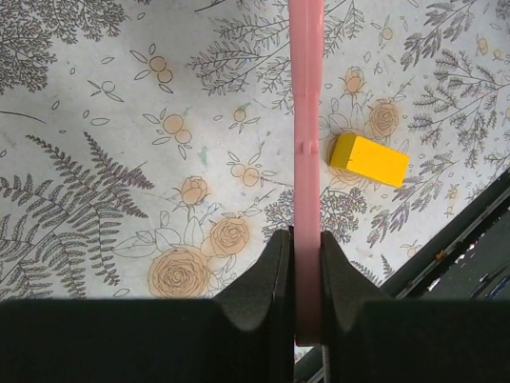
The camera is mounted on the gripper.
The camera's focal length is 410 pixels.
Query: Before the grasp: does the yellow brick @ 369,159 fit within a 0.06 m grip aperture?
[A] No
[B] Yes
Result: B
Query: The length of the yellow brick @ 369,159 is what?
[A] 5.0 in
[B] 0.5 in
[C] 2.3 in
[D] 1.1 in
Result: C
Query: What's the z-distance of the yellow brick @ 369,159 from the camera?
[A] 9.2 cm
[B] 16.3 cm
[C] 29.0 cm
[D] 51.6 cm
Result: C
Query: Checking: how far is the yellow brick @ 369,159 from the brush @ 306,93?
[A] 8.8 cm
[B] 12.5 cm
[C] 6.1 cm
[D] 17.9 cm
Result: D
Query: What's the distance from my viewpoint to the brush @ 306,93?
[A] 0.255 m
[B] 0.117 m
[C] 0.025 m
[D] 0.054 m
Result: B
